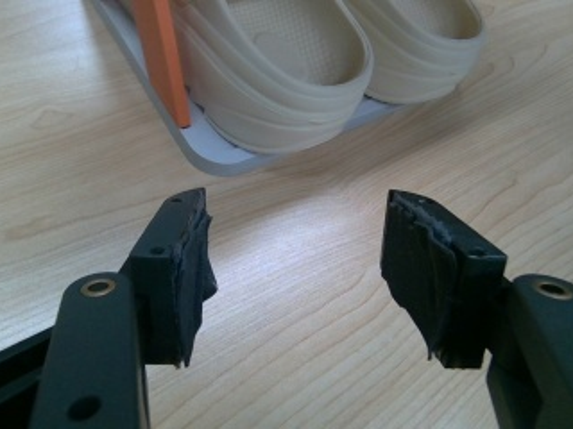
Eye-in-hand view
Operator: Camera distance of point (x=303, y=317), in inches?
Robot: 7.5 inches.
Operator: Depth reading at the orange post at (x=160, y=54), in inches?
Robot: 7.4 inches.
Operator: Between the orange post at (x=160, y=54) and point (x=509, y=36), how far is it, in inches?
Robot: 14.2 inches.
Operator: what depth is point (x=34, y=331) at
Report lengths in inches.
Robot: 5.9 inches.
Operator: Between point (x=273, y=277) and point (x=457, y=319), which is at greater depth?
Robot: Point (x=273, y=277).
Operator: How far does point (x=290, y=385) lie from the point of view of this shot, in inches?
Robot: 6.9 inches.
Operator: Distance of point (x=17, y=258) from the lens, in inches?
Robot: 6.3 inches.
